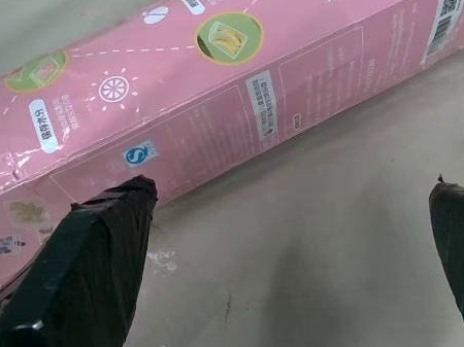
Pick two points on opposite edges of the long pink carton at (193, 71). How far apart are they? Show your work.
Actual span ≈ 6.7 cm
Edges: (158, 4), (241, 163)
Apparent span = √((241 - 158)² + (163 - 4)²) = 179 px
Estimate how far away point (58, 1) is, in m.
0.263
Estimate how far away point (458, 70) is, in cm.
16.7
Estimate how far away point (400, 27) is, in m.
0.146
